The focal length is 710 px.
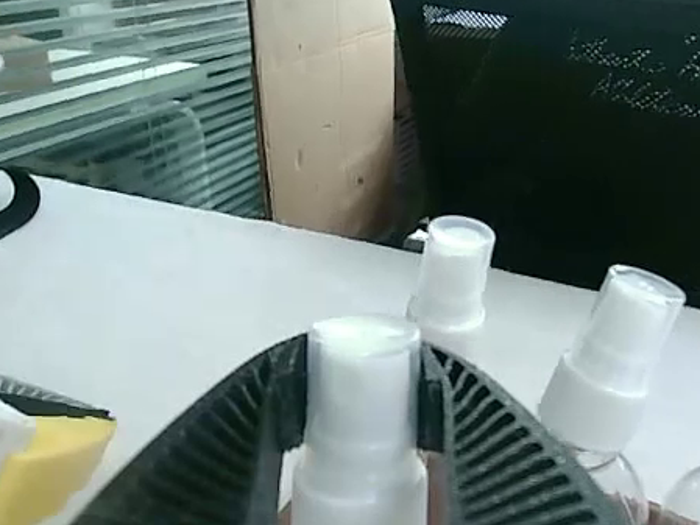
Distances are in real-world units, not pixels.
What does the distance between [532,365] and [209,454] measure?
0.334 meters

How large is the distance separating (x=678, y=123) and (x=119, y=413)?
16.50 inches

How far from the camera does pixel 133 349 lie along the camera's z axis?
44.9 cm

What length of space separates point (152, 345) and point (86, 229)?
0.725 ft

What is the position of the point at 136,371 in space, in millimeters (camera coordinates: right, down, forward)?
(-126, 65, 427)

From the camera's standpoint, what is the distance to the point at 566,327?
0.443m

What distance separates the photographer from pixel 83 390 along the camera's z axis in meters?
0.414

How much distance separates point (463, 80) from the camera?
56.9 centimetres

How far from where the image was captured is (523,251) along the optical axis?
0.620 meters

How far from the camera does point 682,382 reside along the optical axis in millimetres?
395

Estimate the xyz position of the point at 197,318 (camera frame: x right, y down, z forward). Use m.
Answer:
(-0.102, 0.037, 0.478)

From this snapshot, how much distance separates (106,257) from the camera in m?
0.575

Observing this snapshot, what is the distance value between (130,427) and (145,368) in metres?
0.056

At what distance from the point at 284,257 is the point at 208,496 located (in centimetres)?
46.3

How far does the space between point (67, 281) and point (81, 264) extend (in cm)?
2.7

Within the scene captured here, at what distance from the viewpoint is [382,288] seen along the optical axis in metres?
0.498

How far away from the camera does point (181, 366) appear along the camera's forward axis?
1.402 feet

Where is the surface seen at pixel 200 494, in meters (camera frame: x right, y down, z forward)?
(-0.020, 0.031, 0.095)
